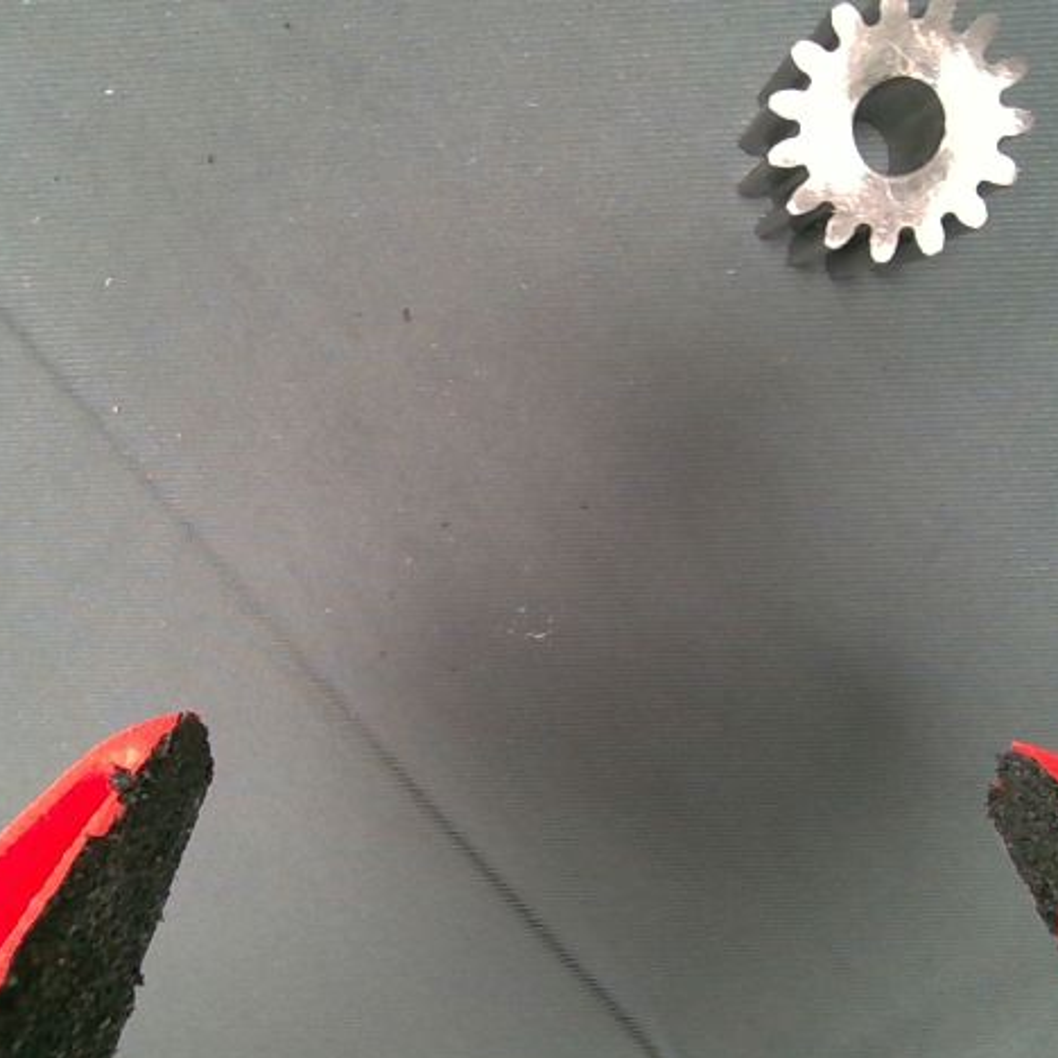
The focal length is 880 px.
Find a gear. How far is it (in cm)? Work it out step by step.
Location: (900, 50)
Edges: (800, 74), (1008, 183)
Span in pixels = √((1008 - 800)² + (183 - 74)²) = 235 px
Real span ≈ 3.8 cm
Depth = focal length · real span / span in pixels = 880 · 3.8 / 235 = 14.2 cm
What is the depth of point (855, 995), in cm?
19.7
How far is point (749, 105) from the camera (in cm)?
16.2
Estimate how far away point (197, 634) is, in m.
0.186
